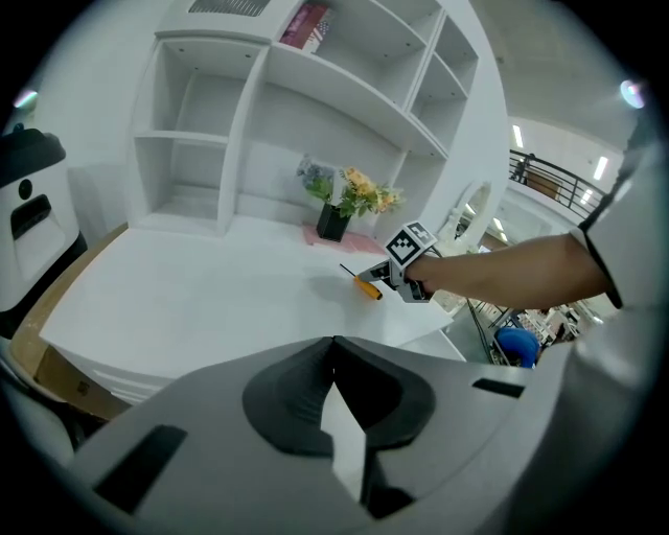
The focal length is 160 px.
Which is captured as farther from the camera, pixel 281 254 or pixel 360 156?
pixel 360 156

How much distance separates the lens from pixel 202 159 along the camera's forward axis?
405 mm

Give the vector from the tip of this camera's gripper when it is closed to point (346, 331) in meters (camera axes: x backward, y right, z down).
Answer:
(-0.182, 0.017, 0.079)

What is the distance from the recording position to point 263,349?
0.20 meters

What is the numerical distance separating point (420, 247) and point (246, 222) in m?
0.56

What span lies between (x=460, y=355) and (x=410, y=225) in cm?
48.3

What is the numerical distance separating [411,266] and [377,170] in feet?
1.98

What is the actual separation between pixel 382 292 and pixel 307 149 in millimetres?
593

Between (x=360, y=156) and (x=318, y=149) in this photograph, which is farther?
(x=360, y=156)

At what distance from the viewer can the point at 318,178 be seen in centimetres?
54.7

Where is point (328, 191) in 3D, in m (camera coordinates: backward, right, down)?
(-0.556, -0.018, -0.268)

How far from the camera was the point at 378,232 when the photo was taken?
84.1cm

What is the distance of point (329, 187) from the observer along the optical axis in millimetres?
550

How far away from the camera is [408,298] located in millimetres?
332

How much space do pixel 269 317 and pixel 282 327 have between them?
0.102 feet

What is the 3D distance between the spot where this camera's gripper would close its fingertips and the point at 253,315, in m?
0.20

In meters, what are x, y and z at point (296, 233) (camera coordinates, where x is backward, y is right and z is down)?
(-0.598, -0.144, -0.117)

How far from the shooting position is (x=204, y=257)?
303 millimetres

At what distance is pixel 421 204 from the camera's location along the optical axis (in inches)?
24.23

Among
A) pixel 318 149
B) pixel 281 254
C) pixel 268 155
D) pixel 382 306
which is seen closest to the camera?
pixel 382 306

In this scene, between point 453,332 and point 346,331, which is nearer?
point 346,331

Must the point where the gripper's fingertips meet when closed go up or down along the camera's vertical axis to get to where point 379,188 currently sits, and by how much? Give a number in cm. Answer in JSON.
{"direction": "up", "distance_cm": 27.7}

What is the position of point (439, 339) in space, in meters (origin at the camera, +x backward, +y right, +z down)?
(-0.474, 0.381, 0.272)

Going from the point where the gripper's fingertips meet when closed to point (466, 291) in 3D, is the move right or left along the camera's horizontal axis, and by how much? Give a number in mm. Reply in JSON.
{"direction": "right", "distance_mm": 245}

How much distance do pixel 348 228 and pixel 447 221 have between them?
0.94m

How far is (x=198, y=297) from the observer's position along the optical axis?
0.22 metres

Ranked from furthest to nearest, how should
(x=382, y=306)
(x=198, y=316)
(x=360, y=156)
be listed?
(x=360, y=156)
(x=382, y=306)
(x=198, y=316)
